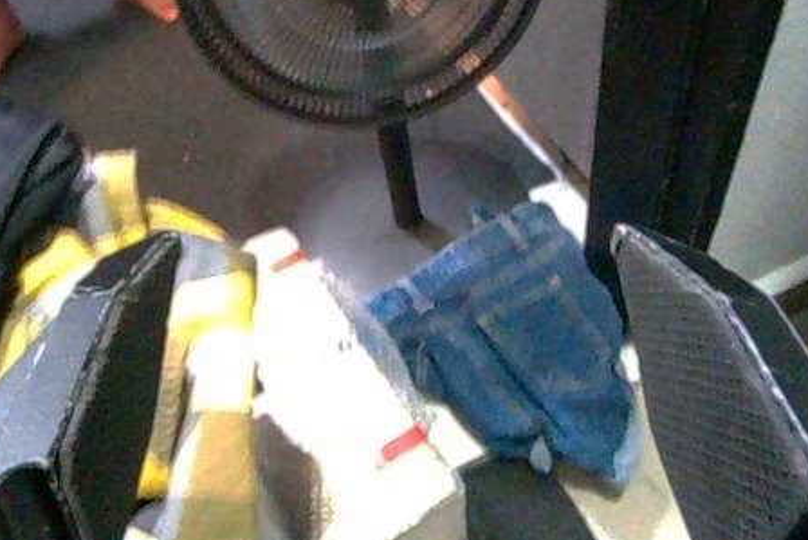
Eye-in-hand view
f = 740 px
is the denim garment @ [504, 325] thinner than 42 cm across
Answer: Yes
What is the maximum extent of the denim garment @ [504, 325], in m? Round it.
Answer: Looks like 0.29 m.
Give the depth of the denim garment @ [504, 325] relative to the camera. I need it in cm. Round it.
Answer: About 79 cm.
